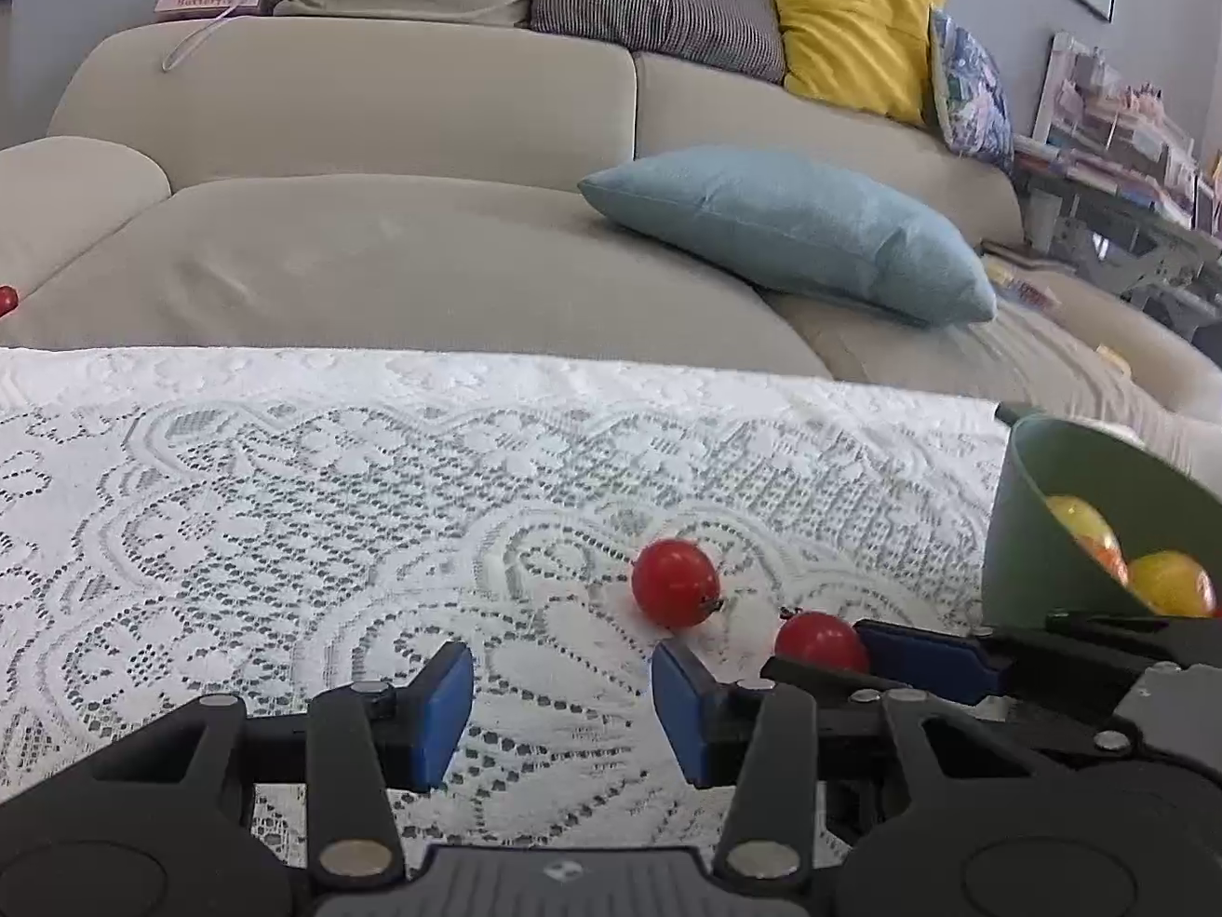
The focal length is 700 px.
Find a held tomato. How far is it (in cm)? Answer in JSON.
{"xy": [822, 640], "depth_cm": 19.7}
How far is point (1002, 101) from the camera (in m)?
1.15
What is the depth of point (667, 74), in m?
1.04
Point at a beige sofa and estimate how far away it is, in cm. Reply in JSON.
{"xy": [373, 262], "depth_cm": 52.6}
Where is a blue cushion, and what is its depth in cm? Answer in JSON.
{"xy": [792, 229], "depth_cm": 62.8}
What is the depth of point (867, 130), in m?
1.13
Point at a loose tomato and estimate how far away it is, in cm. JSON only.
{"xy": [676, 583], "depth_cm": 22.8}
